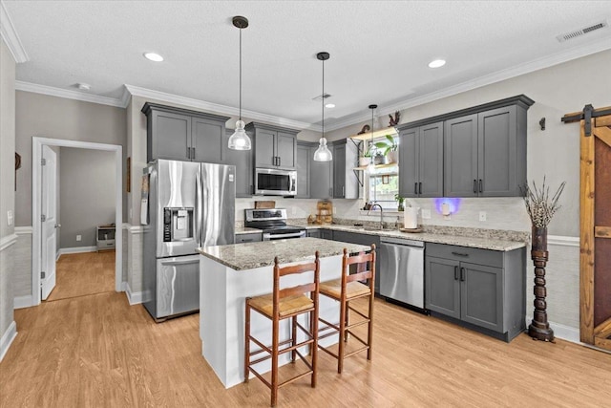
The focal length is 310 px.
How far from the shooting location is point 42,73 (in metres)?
3.49

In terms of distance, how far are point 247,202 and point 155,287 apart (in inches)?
79.2

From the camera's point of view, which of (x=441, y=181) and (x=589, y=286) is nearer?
(x=589, y=286)

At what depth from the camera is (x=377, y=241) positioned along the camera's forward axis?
13.4 ft

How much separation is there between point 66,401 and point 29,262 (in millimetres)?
2627

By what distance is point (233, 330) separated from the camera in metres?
2.23

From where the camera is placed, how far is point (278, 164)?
4984 mm

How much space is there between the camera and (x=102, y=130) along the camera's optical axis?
4297 millimetres

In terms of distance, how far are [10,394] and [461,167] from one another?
14.4ft

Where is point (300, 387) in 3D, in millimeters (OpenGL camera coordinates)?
(-38, -1314, -2215)

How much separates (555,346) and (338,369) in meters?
2.09

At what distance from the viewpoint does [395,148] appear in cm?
464

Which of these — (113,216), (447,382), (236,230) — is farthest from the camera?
(113,216)

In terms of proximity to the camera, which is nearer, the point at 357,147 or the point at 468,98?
the point at 468,98

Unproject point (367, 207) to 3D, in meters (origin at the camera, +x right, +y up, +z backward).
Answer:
(1.01, -0.06, -5.05)

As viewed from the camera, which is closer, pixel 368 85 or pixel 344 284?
pixel 344 284

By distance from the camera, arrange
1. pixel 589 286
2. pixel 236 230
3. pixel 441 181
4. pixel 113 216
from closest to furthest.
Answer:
pixel 589 286
pixel 441 181
pixel 236 230
pixel 113 216

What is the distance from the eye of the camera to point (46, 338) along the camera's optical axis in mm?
2957

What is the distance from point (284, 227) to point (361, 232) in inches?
46.4

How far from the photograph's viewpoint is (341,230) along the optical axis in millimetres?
4672

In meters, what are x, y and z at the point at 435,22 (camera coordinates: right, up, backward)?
(1.04, 1.45, -2.47)

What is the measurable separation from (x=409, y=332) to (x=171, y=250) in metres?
2.74

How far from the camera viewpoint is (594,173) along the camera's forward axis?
2783mm
